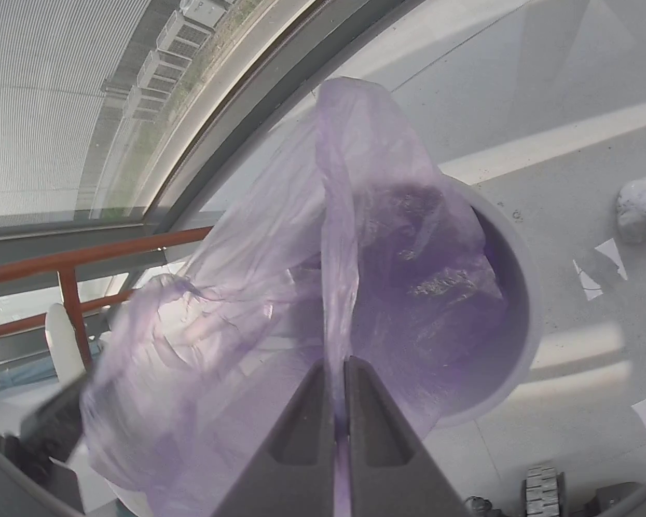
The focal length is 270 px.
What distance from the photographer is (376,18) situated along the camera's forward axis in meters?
0.353

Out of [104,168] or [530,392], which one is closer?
[530,392]

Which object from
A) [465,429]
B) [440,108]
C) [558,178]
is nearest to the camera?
[558,178]

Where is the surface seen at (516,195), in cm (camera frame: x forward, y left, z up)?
(31.8, -27.3, 8.3)

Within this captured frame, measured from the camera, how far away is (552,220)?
0.970 ft

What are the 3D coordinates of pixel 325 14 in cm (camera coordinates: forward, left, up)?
(36.0, 0.4, 42.4)

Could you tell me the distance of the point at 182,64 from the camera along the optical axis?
38.2 centimetres

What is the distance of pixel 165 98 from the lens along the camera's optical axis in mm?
440

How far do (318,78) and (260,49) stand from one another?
0.429 feet

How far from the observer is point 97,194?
604 mm

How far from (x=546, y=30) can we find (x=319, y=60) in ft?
1.281

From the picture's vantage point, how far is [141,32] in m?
0.285

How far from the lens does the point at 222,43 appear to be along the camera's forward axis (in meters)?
0.378

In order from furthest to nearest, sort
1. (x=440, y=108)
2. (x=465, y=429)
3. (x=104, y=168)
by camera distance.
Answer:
(x=104, y=168) > (x=465, y=429) > (x=440, y=108)

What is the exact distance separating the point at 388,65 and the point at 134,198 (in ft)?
2.540

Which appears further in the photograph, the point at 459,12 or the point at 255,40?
the point at 255,40

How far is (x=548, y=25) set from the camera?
222 mm

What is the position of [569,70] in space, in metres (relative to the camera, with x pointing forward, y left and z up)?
(0.228, -0.347, 0.254)

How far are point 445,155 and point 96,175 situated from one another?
2.538 feet

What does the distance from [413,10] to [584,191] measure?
1.312 feet

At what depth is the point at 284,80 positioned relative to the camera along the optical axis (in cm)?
44.3

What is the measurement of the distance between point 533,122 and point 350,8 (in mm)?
348

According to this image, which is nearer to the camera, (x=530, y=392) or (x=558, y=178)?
(x=558, y=178)
